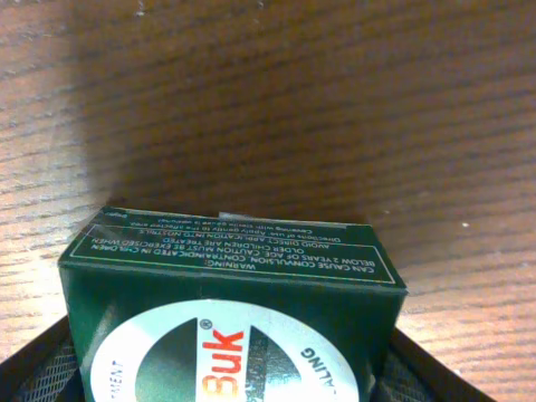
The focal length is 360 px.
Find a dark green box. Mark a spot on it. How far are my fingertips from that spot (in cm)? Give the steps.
Where the fingertips would meet: at (225, 332), depth ≈ 9.5 cm
Dark green box: at (231, 308), depth ≈ 6.6 cm
Ahead = object depth - fingertip depth = 6.6 - 9.5 = -2.9 cm
Right of the fingertips ≈ 0.1 cm
Down from the fingertips ≈ -1.5 cm
Distance = √(ahead² + right² + down²) = √((-2.9)² + 0.1² + (-1.5)²) = 3.3 cm
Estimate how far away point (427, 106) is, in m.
0.071
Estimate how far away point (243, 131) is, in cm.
7.6
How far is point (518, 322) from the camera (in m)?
0.095
